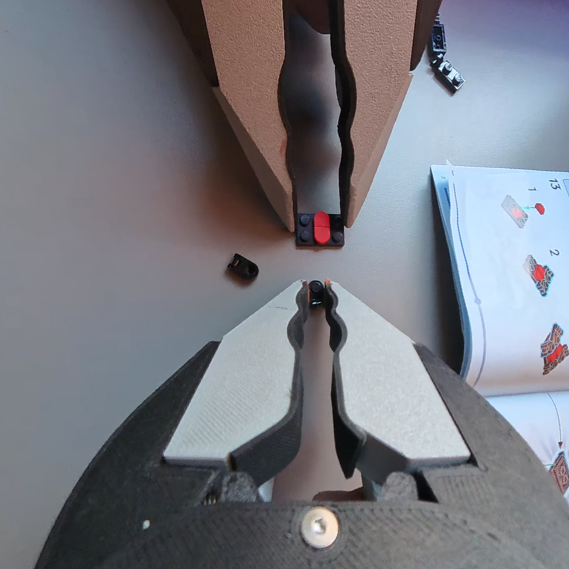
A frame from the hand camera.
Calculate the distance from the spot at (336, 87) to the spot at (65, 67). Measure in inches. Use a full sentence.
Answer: The distance of the spot at (336, 87) from the spot at (65, 67) is about 5.1 in.
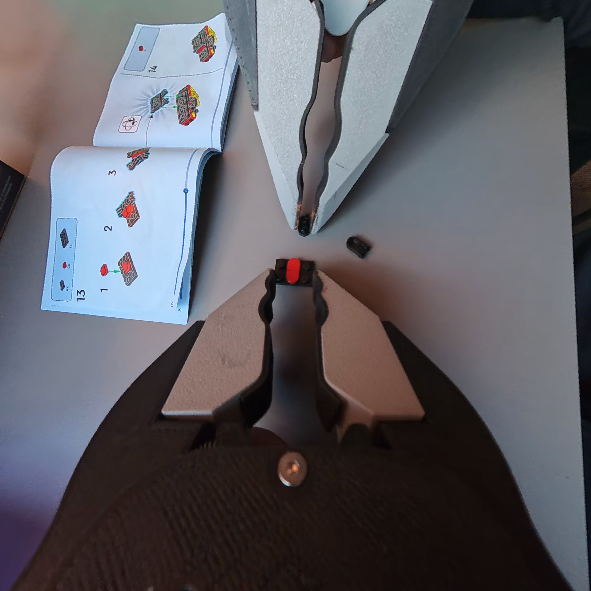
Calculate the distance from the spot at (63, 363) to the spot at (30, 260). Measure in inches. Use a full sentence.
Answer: The distance of the spot at (63, 363) from the spot at (30, 260) is about 3.2 in.
